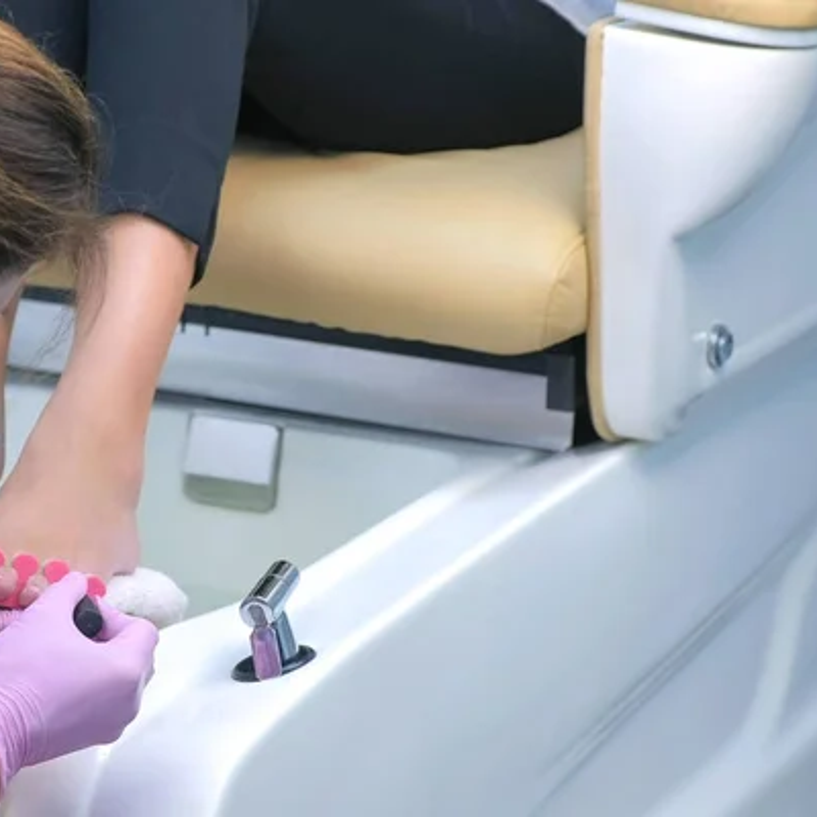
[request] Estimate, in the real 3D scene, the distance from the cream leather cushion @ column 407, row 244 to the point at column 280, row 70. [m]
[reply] ~0.21 m
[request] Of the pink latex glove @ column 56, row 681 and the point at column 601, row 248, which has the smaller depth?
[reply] the pink latex glove @ column 56, row 681
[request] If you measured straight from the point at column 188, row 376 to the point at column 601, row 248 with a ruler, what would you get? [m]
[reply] ~0.44 m
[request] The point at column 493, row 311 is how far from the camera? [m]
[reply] ~2.42 m
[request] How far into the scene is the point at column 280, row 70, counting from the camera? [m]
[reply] ~2.55 m
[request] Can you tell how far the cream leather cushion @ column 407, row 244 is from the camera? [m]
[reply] ~2.46 m
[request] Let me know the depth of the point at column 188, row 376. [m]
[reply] ~2.68 m
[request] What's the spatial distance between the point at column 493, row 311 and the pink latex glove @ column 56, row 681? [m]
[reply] ~0.67 m
